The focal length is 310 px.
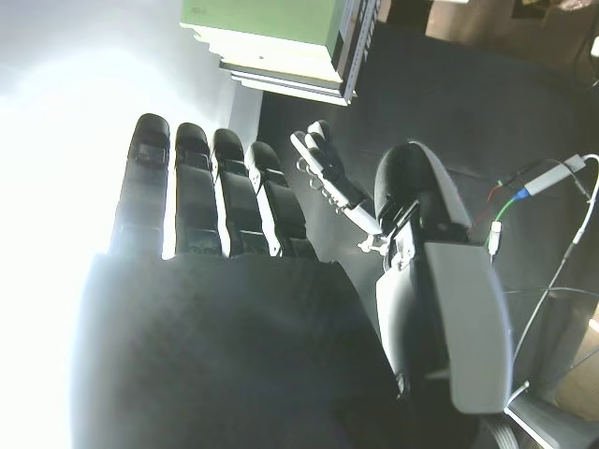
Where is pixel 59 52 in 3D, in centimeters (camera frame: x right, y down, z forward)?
(-30.2, -23.4, 36.1)

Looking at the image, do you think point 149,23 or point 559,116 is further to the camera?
point 559,116

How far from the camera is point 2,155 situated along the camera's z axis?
0.340m

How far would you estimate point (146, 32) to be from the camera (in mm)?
438

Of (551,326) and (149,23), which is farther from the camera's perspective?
(551,326)

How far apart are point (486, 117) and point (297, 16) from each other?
0.726m

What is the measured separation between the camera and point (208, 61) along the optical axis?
53.9 centimetres

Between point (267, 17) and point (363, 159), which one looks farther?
point (363, 159)

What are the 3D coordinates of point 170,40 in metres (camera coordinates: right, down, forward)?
(-0.213, -0.318, 0.471)

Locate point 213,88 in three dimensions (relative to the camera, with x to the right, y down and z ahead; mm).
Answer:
(-175, -291, 570)

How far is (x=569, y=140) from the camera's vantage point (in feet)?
2.659

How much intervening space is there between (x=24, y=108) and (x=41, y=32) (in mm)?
89

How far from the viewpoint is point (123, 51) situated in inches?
16.60

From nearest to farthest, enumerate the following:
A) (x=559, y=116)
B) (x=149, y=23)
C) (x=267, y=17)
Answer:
1. (x=267, y=17)
2. (x=149, y=23)
3. (x=559, y=116)

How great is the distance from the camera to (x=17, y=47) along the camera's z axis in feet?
1.071

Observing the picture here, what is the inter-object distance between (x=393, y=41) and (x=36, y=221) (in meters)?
0.880

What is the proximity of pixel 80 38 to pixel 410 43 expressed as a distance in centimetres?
76.3

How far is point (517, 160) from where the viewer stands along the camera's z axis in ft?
2.724

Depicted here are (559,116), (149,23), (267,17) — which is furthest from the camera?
(559,116)

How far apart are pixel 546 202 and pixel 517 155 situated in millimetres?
154

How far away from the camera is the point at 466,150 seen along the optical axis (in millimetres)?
834

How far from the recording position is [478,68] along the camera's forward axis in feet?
2.690

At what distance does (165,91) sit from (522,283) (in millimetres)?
973
